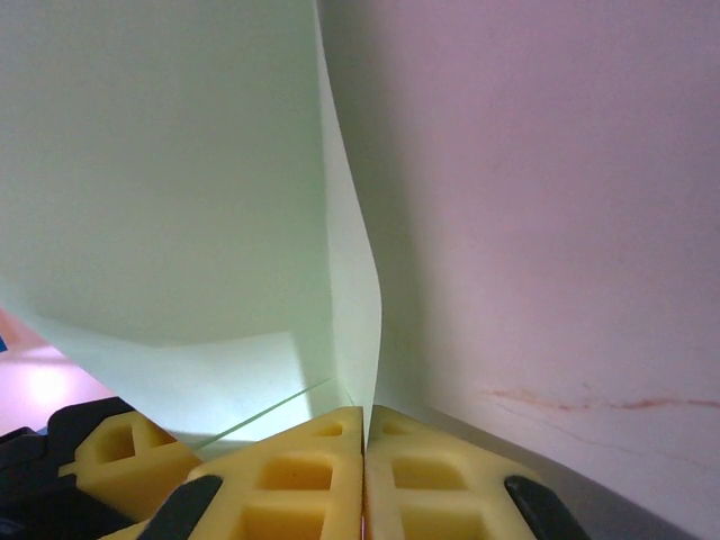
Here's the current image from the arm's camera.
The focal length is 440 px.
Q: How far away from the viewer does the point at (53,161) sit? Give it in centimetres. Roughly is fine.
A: 9 centimetres.
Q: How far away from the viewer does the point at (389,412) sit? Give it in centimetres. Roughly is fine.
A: 9 centimetres.
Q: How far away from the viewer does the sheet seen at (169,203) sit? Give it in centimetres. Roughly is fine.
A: 9 centimetres.
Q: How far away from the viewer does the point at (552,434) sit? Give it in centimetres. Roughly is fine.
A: 7 centimetres.
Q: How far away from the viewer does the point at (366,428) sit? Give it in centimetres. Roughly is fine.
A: 8 centimetres.
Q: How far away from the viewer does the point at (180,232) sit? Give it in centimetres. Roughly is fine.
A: 10 centimetres.
